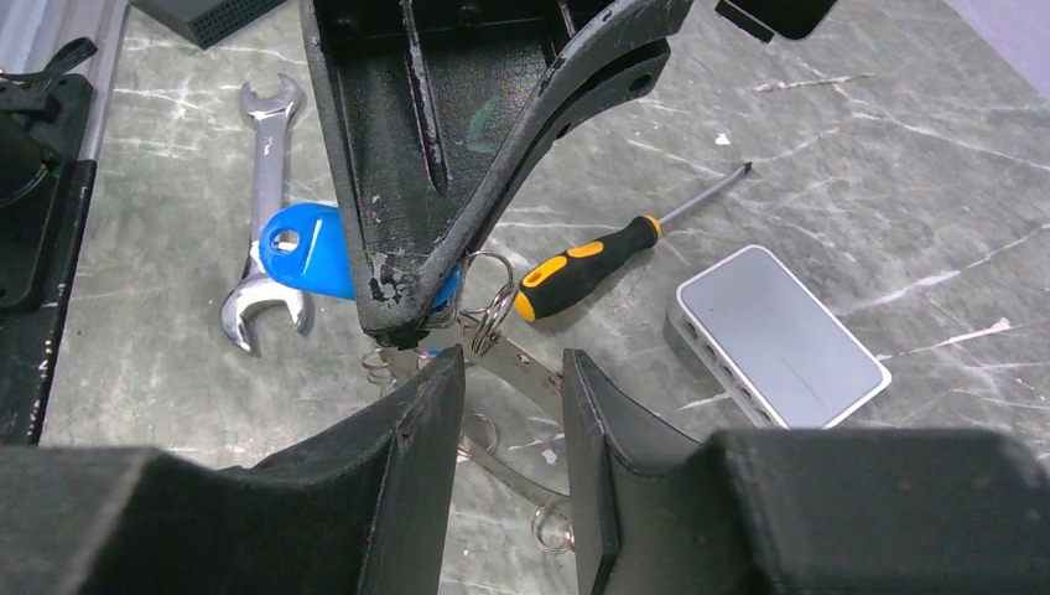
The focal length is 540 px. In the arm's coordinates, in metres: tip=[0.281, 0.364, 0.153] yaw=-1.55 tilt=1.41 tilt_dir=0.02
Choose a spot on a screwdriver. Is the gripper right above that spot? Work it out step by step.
Screwdriver: at (566, 278)
Spot straight below the gripper: (516, 477)
Gap right in the image ≈ 0.025 m
Gap up in the image ≈ 0.100 m
Image right, in the arm's axes = (cos(yaw), sin(yaw)) = (cos(-1.55), sin(-1.55)) = (0.021, -1.000)
Image up, in the arm's axes = (-sin(yaw), cos(yaw)) = (1.000, 0.021)
Move = gap right · image right + gap up · image up = 0.025 · (0.021, -1.000) + 0.100 · (1.000, 0.021) = (0.101, -0.023) m
Goal = tip + move = (0.281, 0.364) + (0.101, -0.023) = (0.382, 0.341) m
Length of the move = √(0.101² + (-0.023)²) = 0.104 m
Lined up (within 0.02 m)? 0.104 ≥ 0.02, so no
